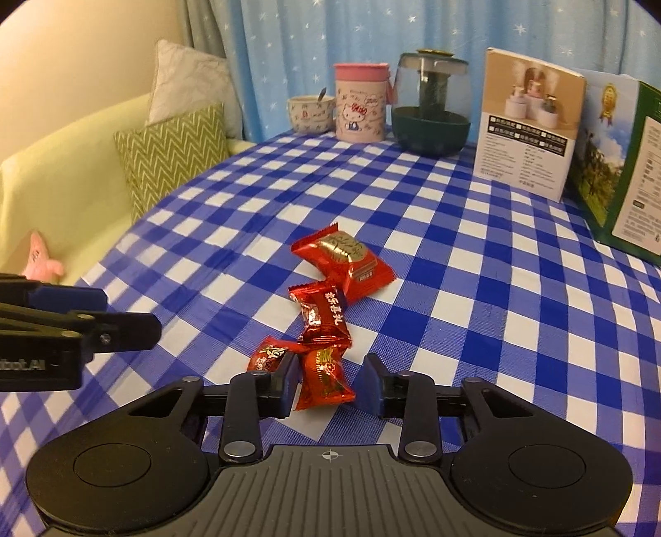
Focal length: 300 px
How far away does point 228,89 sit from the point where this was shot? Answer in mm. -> around 995 millimeters
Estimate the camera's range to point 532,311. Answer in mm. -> around 198 millimeters
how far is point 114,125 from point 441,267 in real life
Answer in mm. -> around 1208 millimeters
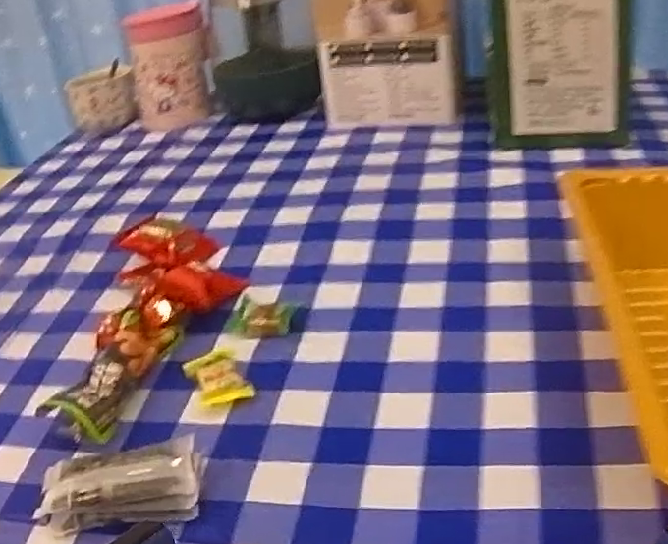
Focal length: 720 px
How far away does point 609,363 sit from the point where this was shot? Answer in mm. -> around 385 millimeters
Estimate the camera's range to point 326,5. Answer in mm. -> around 697 millimeters
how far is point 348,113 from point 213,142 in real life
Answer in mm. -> around 147 millimeters
